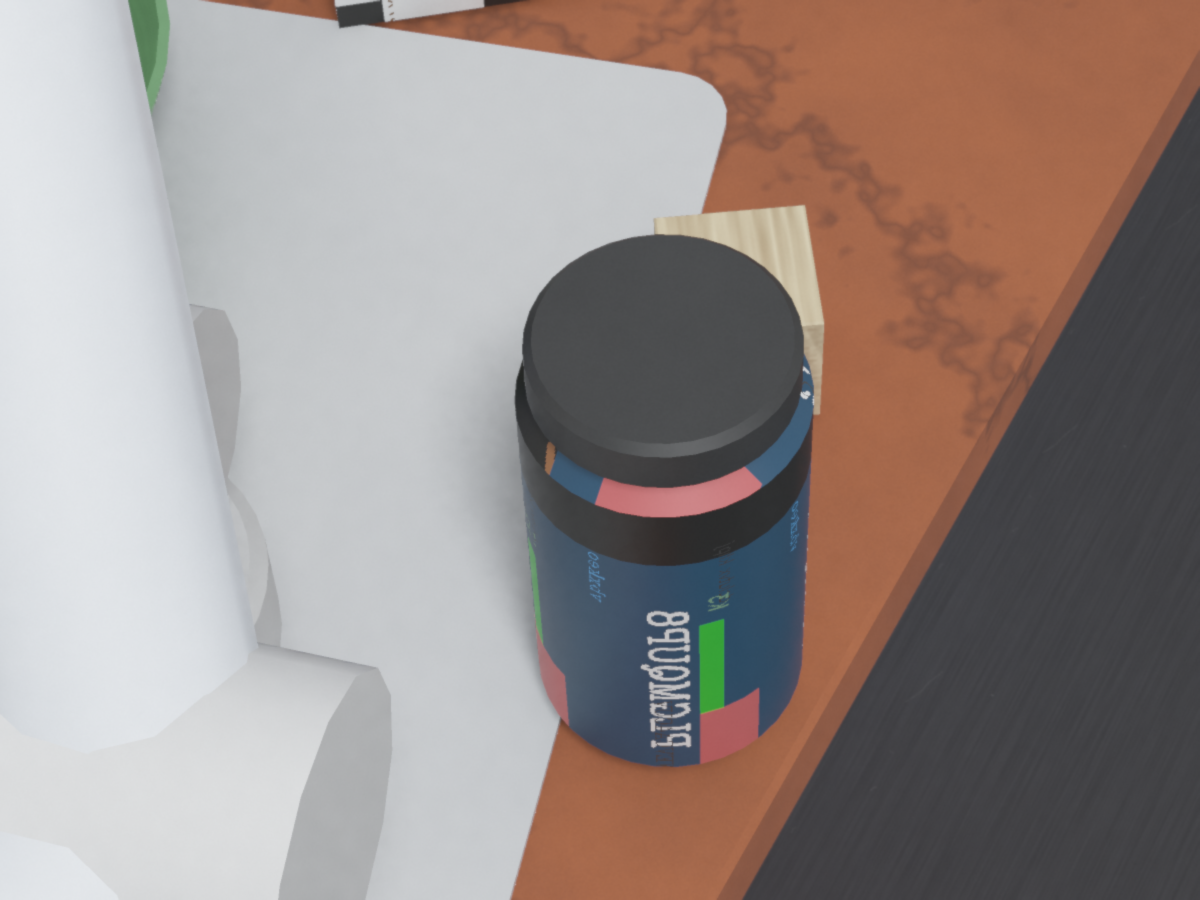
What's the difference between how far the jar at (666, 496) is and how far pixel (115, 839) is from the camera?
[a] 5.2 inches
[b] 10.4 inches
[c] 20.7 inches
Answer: a
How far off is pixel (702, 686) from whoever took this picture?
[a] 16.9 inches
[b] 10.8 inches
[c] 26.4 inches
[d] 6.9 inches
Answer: c
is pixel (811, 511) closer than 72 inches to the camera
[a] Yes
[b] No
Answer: a
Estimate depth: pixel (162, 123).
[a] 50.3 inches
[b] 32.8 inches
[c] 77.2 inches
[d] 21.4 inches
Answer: b
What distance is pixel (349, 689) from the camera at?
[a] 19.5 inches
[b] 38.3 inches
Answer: a
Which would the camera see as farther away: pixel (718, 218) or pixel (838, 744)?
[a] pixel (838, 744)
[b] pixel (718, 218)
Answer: a
